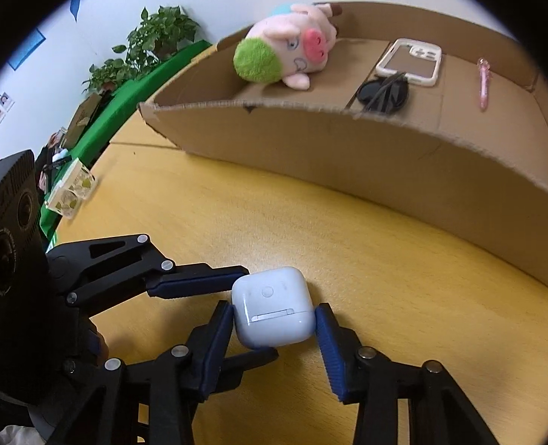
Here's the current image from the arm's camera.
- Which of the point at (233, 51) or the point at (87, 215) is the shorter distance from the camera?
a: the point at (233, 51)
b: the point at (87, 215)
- a
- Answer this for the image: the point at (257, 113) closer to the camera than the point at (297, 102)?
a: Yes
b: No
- a
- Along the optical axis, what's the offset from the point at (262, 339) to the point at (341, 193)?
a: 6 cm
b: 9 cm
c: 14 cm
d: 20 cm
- a
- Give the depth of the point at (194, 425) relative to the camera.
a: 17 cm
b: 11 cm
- b
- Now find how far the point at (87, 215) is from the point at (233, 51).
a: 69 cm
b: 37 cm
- b
